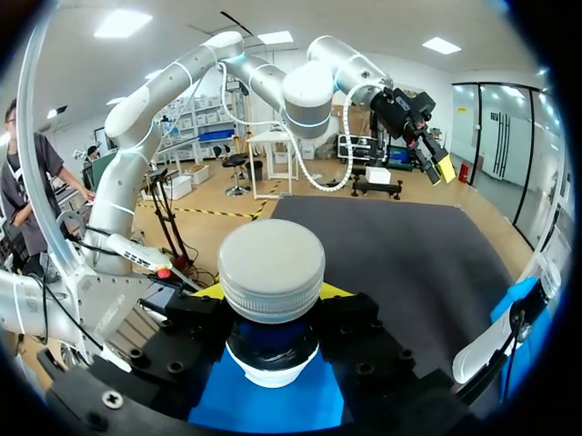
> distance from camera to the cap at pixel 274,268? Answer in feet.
Around 0.2 ft.
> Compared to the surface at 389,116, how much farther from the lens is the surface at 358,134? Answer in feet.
Around 9.9 ft.
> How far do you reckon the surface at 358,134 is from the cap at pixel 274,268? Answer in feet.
Around 12.7 ft.
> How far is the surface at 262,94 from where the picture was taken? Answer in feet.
Around 1.4 ft.
